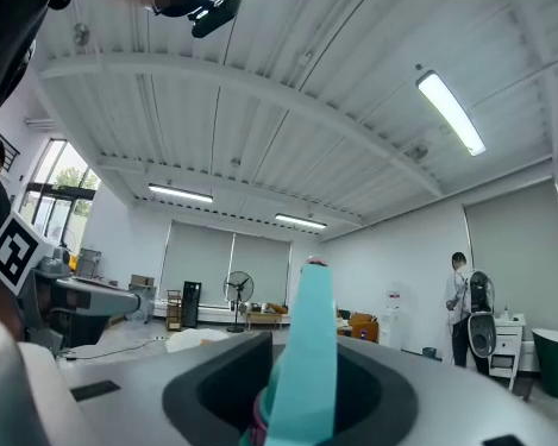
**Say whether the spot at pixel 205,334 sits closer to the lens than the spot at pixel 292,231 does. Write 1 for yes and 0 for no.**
1

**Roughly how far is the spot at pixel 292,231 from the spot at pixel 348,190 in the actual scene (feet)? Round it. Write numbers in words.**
Nine feet

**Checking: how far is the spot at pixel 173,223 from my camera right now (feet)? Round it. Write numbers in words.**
Fifteen feet

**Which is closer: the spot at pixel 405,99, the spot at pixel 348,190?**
The spot at pixel 405,99

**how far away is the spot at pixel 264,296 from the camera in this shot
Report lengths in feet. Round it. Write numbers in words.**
Fifteen feet

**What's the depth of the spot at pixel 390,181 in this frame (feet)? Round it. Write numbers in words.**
Eight feet

